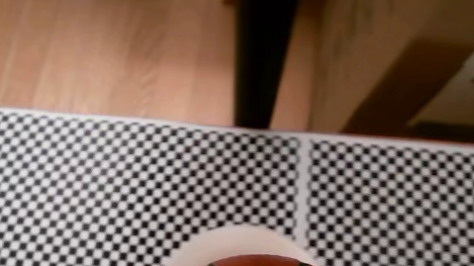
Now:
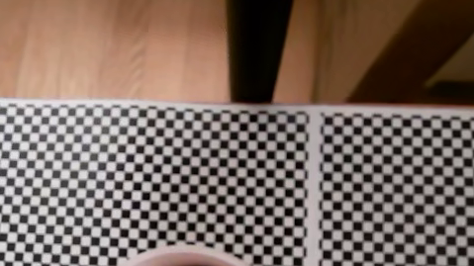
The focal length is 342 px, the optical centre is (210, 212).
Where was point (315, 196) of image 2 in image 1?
[301, 208]
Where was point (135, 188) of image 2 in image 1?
[146, 193]
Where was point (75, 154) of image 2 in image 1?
[95, 163]
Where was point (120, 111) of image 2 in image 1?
[138, 127]
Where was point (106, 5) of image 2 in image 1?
[121, 37]
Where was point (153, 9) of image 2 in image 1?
[164, 44]
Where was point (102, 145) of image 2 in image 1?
[120, 156]
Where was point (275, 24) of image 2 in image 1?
[273, 64]
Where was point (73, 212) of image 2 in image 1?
[91, 211]
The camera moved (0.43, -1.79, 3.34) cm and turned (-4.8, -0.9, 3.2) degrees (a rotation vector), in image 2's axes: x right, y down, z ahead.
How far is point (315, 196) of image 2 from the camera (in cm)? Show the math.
Match in image 1: (301, 208)
Lens distortion: small
Without the rotation = (301, 208) rotated by (4.8, 0.9, -3.2) degrees = (306, 174)
Parallax in y = 174 - 196 = -22 px
Pixels from centre = 174 - 212 = -38 px
Depth = (focal length * move down - pixels from centre * move ahead) / parallax = (342 * (-1.79) - (-38) * 3.34) / (-22) = (-612.18 - (-126.92)) / (-22) = -485.26 / (-22) = 22.1 cm
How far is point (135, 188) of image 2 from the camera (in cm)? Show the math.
Match in image 1: (146, 193)
Lens distortion: small
Without the rotation = (146, 193) rotated by (4.8, 0.9, -3.2) degrees = (149, 168)
Parallax in y = 168 - 188 = -20 px
Pixels from centre = 168 - 212 = -44 px
Depth = (focal length * move down - pixels from centre * move ahead) / parallax = (342 * (-1.79) - (-44) * 3.34) / (-20) = (-612.18 - (-146.96)) / (-20) = -465.22 / (-20) = 23.3 cm
